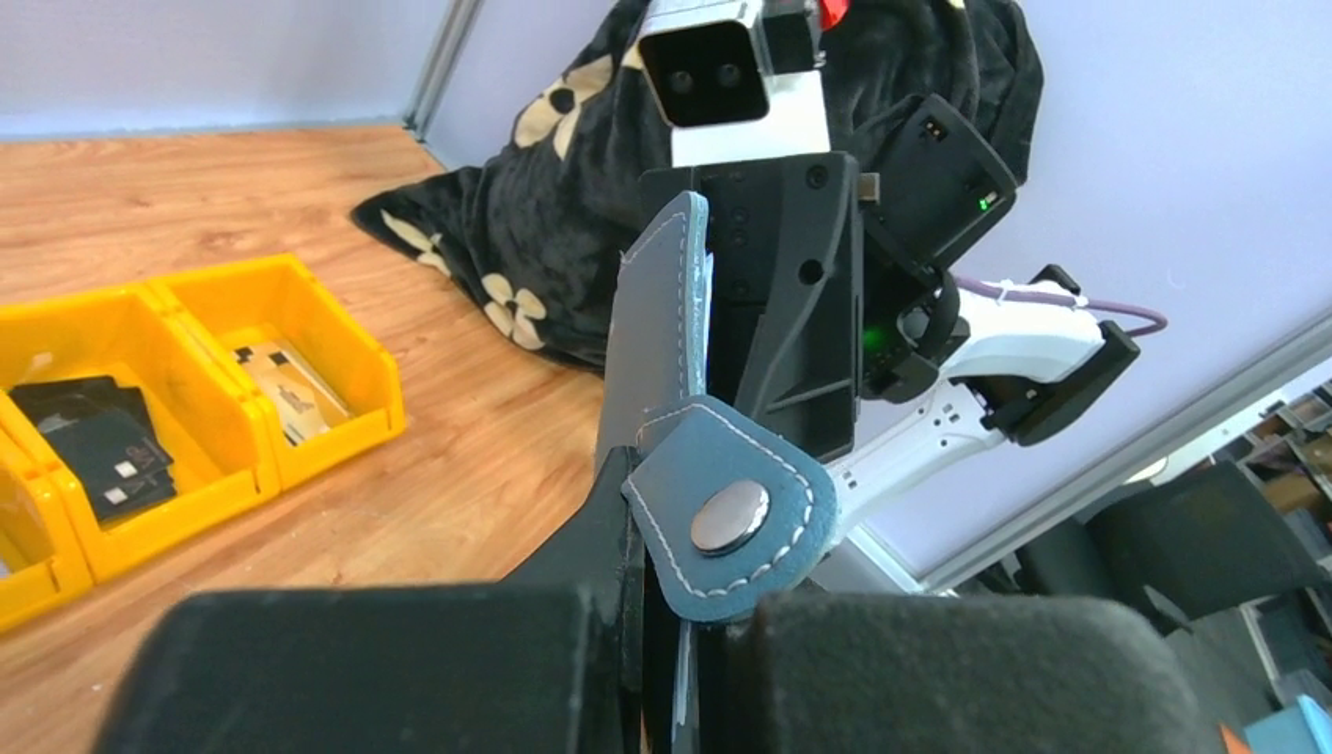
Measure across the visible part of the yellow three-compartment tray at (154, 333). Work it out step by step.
Actual size ~ 18.4 cm
Edges: (95, 291), (211, 525)
Size in pixels = sqrt((211 - 95)**2 + (525 - 291)**2) = 261 px
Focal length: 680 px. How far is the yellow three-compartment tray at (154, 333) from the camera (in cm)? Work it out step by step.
Distance = focal length * actual size / size in pixels = 680 * 18.4 / 261 = 47.9 cm
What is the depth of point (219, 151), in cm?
73.3
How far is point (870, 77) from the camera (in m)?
0.595
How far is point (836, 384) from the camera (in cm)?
22.8
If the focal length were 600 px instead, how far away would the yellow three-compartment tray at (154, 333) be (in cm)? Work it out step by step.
Distance = focal length * actual size / size in pixels = 600 * 18.4 / 261 = 42.3 cm
